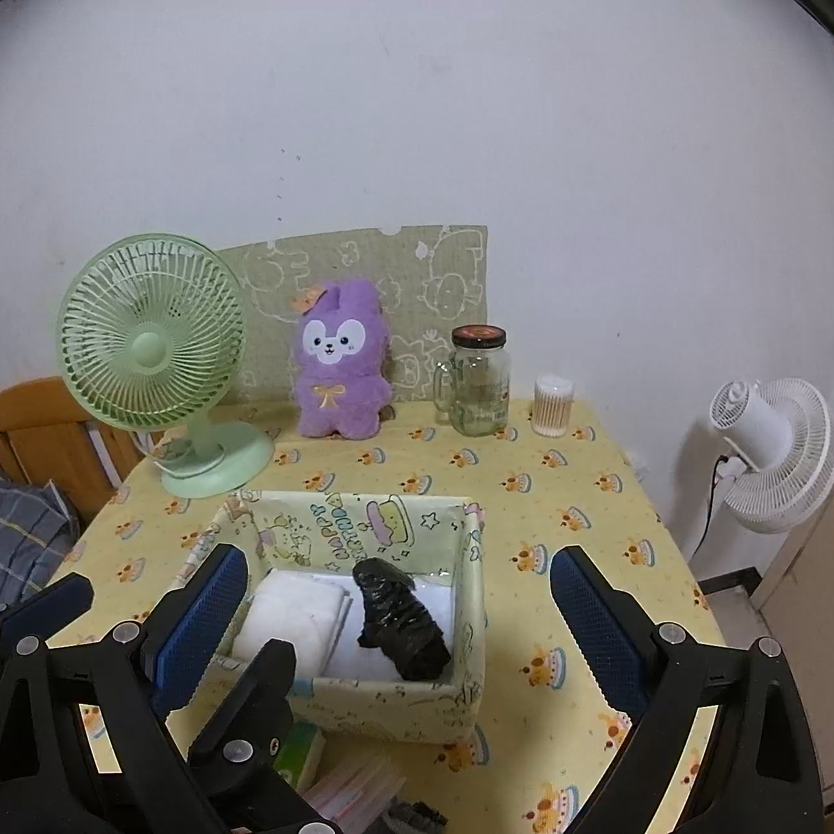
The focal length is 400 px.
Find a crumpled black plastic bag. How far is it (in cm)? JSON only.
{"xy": [401, 626], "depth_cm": 25.6}
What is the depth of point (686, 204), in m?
0.43
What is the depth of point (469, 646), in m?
0.18
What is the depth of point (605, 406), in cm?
63.2
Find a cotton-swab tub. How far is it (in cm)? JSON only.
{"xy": [552, 408], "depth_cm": 50.9}
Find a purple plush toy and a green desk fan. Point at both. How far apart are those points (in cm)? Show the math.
Purple plush toy: pixel (340, 373), depth ~ 51.6 cm
Green desk fan: pixel (151, 340), depth ~ 31.4 cm
Offset in the image plane ~ 15.8 cm
Depth offset = 51.6 - 31.4 = 20.2 cm
Straight-line distance = sqrt(offset in the image plane**2 + depth offset**2) = sqrt(15.8**2 + 20.2**2) = 25.6 cm
